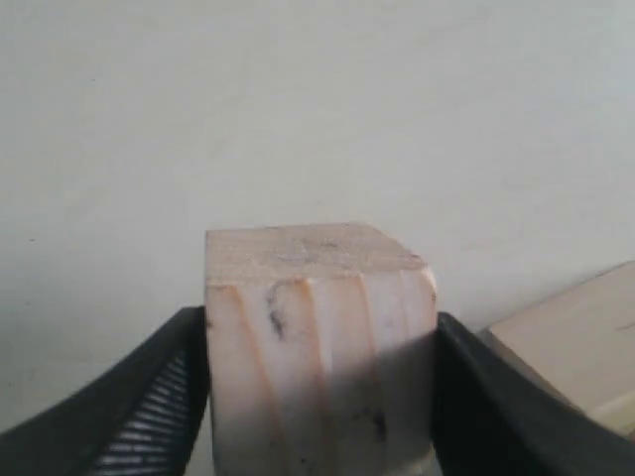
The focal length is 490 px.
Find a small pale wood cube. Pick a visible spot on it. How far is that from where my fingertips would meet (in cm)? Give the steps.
Where the fingertips would meet: at (322, 346), depth ≈ 12.0 cm
Small pale wood cube: at (322, 312), depth ≈ 9.7 cm
Forward = object depth − fingertip depth = 9.7 − 12.0 = -2.3 cm
Right of the fingertips ≈ 0.0 cm
Down from the fingertips ≈ -1.3 cm
Straight-line distance = √(forward² + right² + down²) = √((-2.3)² + 0.0² + (-1.3)²) = 2.6 cm
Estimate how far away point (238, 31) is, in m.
0.206
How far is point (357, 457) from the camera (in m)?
0.102
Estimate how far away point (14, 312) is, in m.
0.218
